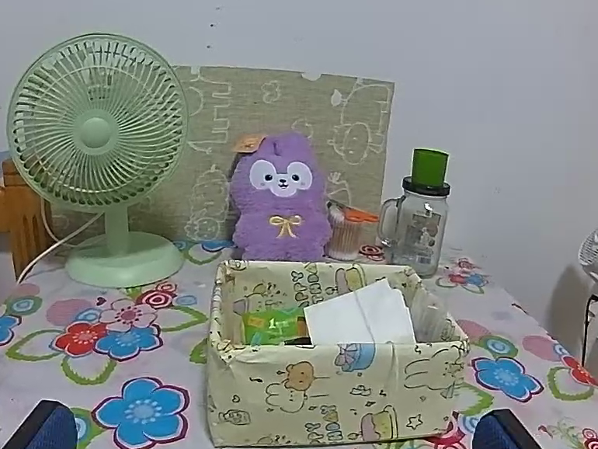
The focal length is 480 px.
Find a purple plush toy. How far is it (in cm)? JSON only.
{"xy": [277, 183], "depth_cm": 67.5}
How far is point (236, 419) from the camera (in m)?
0.339
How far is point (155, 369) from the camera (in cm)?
45.1
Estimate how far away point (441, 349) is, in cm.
33.6
